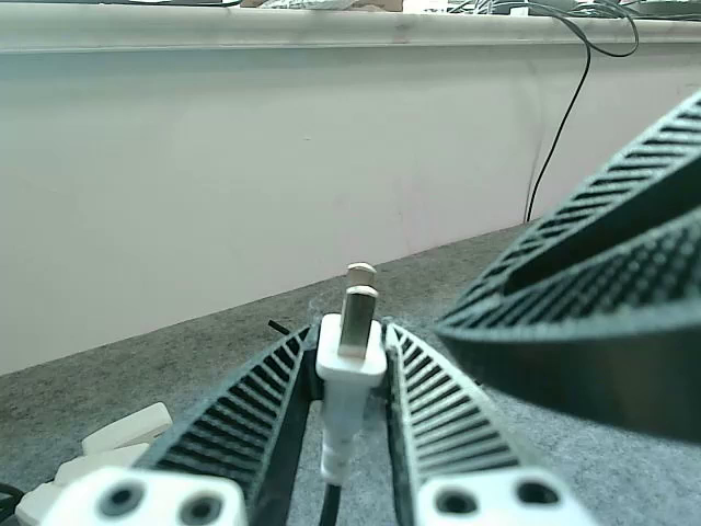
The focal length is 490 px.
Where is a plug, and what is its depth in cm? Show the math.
Pixel: (352, 358)
Edge pixels: (318, 374), (383, 374)
Apparent size = 383 - 318 = 65 px
Actual size ≈ 1.6 cm
Distance = focal length × actual size / apparent size = 490 × 1.6 / 65 = 12.1 cm
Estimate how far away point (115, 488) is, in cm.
7.5
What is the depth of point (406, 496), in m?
0.08
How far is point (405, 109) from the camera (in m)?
0.55
